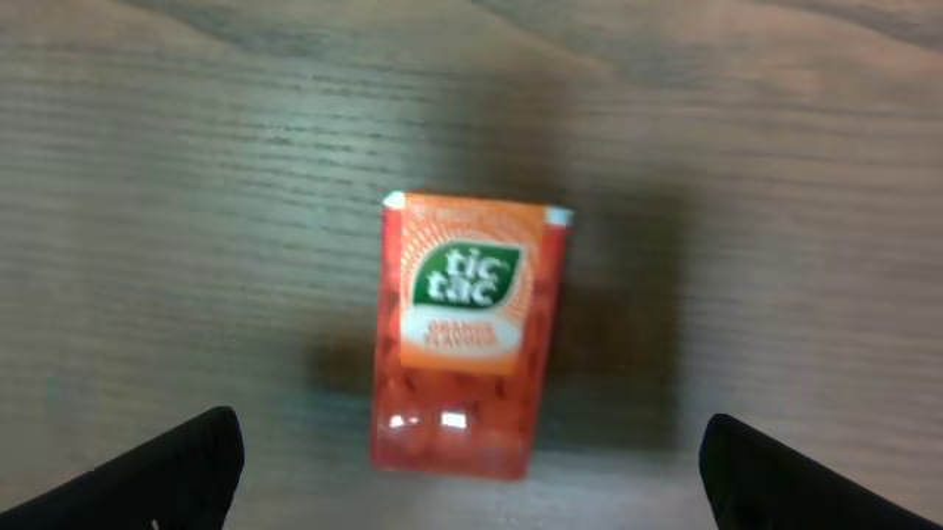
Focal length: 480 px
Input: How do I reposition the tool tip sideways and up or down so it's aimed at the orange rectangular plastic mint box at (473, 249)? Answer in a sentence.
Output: Relative to where the gripper currently aims, the orange rectangular plastic mint box at (473, 249) lies 0.1cm right and 3.4cm up.
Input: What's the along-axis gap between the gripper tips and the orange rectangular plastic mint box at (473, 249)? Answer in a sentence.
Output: Ignoring sideways offset, the orange rectangular plastic mint box at (473, 249) is ahead of the fingertips along the gripper's axis by 2.0cm.
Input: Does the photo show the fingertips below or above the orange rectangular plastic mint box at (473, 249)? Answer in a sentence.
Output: In the photo, the fingertips are below the orange rectangular plastic mint box at (473, 249).
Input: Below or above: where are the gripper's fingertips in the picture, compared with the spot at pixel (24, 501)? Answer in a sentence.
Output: The gripper's fingertips appear above the spot at pixel (24, 501) in the picture.
